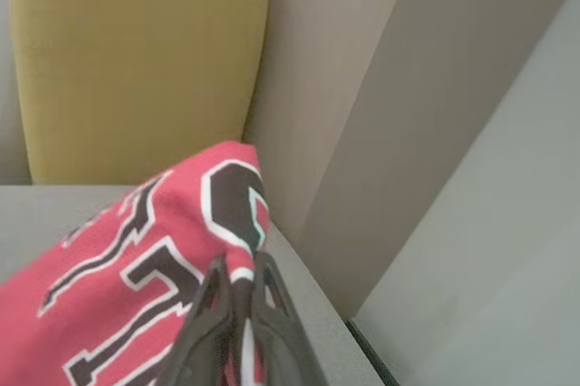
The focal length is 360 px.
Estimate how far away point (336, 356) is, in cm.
32.6
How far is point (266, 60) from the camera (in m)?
0.491
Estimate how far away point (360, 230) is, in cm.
50.5
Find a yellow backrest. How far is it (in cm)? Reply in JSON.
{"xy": [140, 19], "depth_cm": 39.4}
